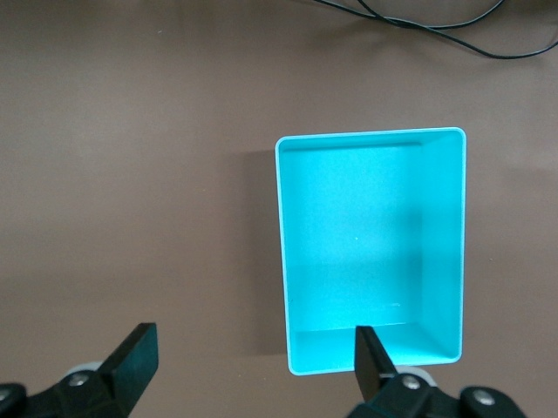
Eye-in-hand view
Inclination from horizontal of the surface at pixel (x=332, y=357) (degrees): 87
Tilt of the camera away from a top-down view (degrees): 7
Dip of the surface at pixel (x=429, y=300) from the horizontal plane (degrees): 86
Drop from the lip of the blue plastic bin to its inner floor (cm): 9.8
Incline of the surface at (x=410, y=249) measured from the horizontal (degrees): 0
